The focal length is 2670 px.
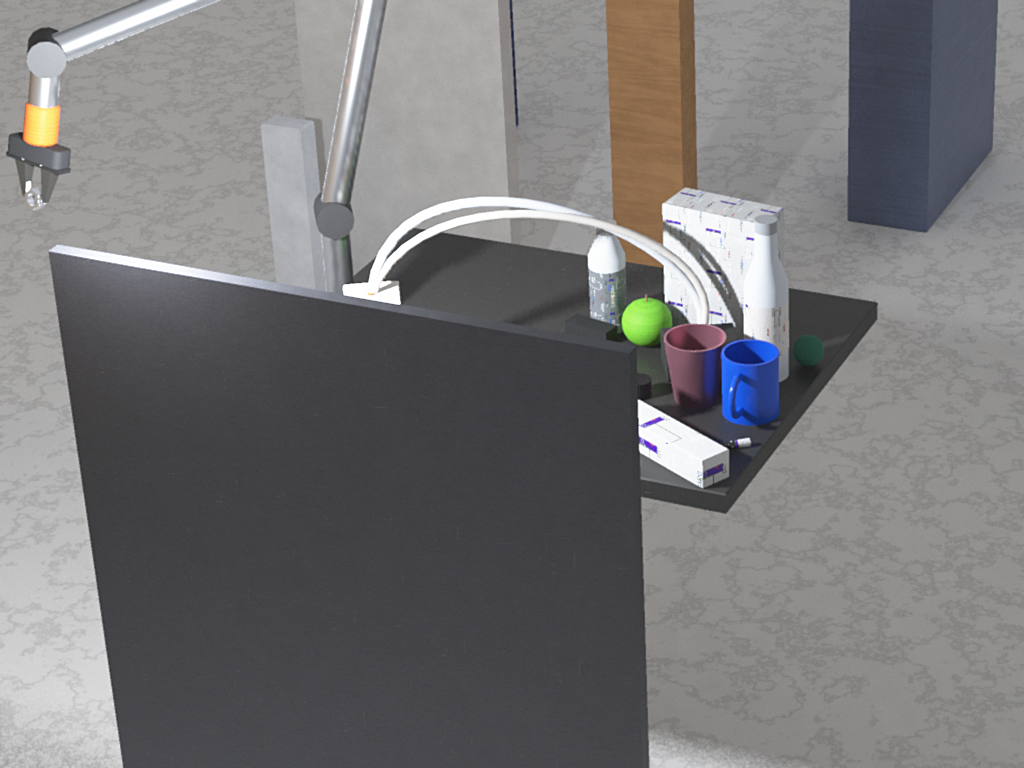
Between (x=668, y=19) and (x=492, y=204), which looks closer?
(x=492, y=204)

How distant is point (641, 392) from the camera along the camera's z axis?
358.3cm

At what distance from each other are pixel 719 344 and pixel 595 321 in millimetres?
279

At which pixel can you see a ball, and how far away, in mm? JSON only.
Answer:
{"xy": [808, 350], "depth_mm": 3626}

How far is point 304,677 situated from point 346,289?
53.5cm

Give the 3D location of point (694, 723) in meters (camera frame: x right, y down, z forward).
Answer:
(0.291, 0.542, 4.265)

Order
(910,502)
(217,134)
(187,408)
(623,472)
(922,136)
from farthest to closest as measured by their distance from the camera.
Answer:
(217,134)
(922,136)
(910,502)
(187,408)
(623,472)

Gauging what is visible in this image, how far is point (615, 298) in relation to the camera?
3.74 m

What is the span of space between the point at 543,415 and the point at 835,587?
1665 millimetres

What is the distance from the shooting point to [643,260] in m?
5.54

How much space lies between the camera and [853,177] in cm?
585.3

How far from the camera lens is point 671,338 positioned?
3570 mm

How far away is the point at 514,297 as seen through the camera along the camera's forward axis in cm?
388.6

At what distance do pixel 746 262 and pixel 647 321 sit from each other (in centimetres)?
16.4

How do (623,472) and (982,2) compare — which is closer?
(623,472)

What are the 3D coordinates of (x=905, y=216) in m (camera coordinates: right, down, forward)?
(0.860, -0.366, 5.840)

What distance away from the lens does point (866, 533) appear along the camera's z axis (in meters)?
4.75

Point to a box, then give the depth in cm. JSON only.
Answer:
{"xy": [681, 448], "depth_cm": 338.7}

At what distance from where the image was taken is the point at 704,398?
3556 millimetres
